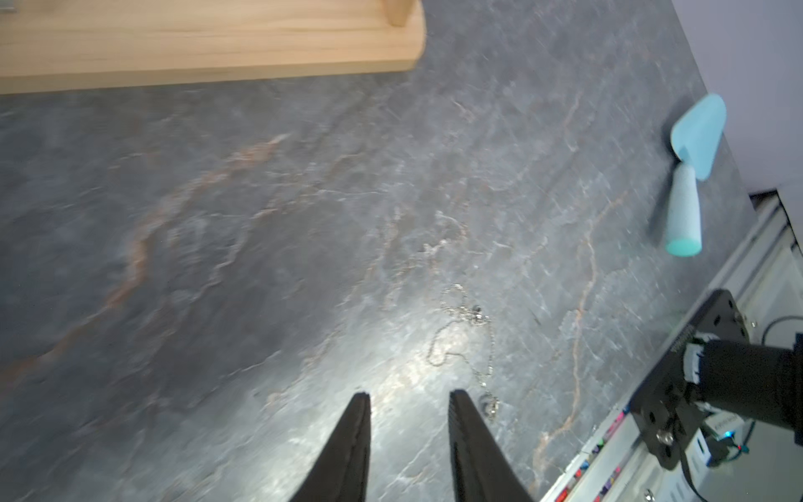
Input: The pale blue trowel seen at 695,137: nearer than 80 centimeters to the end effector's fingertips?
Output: Yep
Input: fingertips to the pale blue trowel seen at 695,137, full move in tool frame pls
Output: Right by 32.8 centimeters, up by 4.9 centimeters, forward by 27.3 centimeters
